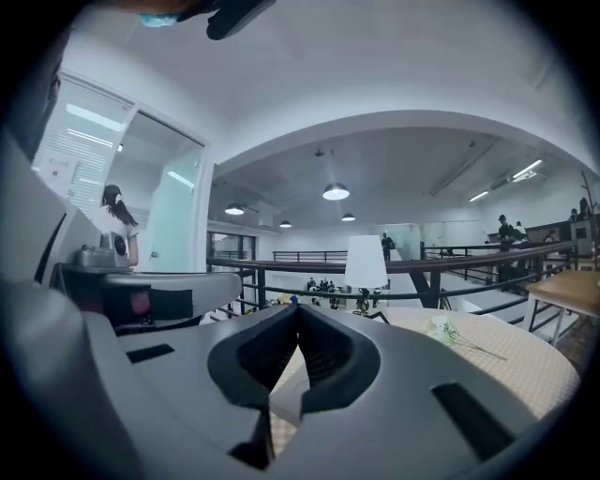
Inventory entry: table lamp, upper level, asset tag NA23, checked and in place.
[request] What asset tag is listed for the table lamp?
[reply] The table lamp's asset tag is NA23.
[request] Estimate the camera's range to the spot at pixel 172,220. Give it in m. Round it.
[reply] 1.1 metres
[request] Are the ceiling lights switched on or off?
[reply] At least some of the ceiling lights are switched on.
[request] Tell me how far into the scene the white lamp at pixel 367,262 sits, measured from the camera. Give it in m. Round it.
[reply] 0.4 metres
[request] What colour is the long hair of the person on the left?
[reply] The person's long hair is dark, close to black.
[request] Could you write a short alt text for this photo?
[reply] A fisheye view past a gripper's jaws shows a round table with a lamp beside a railing in a large indoor space.
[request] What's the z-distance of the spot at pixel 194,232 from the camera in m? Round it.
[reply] 1.2 metres
